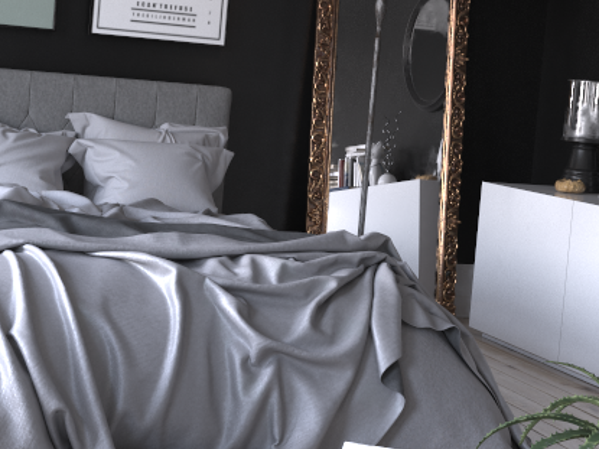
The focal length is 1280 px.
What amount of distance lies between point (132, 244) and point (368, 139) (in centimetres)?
234

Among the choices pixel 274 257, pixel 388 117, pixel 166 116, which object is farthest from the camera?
pixel 388 117

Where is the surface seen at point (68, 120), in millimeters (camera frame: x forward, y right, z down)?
(6781, -1230, -554)

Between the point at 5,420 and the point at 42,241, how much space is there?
783 mm

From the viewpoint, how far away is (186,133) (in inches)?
273

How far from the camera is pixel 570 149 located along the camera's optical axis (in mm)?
7676

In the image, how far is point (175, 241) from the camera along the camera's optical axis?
4891 mm

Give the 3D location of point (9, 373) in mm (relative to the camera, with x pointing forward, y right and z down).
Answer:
(4053, -912, 465)

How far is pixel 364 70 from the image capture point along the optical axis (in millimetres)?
7463

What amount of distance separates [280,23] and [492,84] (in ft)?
4.75

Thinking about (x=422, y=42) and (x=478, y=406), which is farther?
(x=422, y=42)

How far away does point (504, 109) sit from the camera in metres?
7.94

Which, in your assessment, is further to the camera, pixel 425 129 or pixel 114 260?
pixel 425 129

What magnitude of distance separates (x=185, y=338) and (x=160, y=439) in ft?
1.14

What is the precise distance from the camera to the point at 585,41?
757 cm

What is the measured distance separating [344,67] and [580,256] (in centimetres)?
186

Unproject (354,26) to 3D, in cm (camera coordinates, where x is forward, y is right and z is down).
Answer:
(743, 32, -116)

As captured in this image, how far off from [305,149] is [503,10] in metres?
1.55

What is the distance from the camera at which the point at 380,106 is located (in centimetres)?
751

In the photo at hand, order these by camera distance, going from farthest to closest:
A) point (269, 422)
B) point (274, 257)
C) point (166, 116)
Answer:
point (166, 116)
point (274, 257)
point (269, 422)

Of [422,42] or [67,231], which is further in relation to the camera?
[422,42]

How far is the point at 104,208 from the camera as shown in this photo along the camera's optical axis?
571cm

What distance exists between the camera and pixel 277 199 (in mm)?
7467
